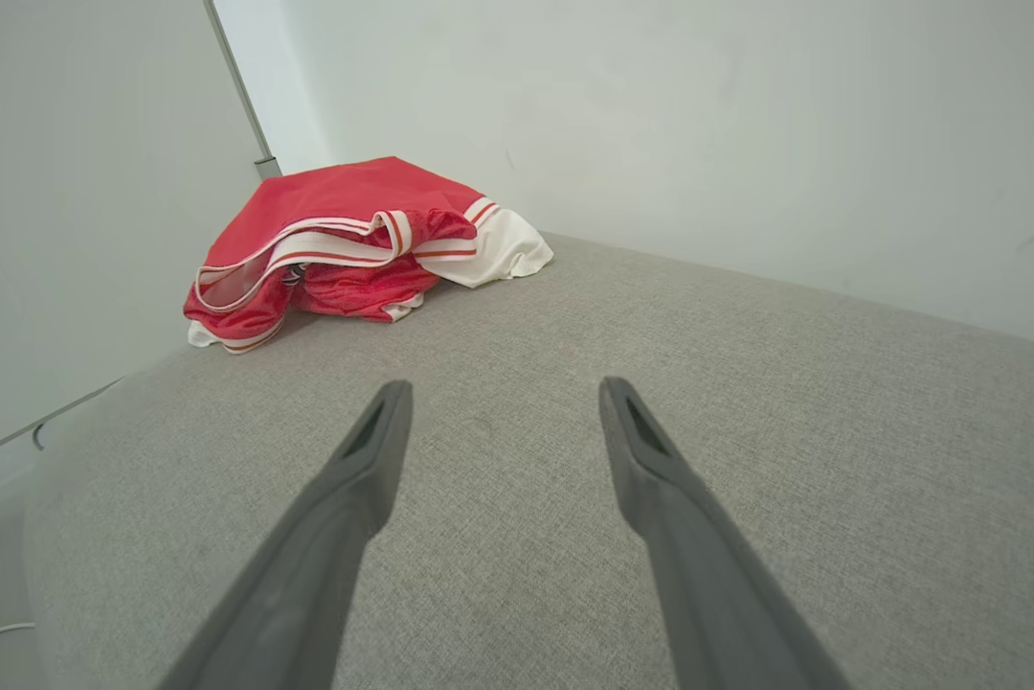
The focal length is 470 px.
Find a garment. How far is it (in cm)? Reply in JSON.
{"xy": [345, 238], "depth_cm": 34.8}
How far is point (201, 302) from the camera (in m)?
0.356
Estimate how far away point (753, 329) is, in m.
0.294
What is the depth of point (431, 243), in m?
0.356
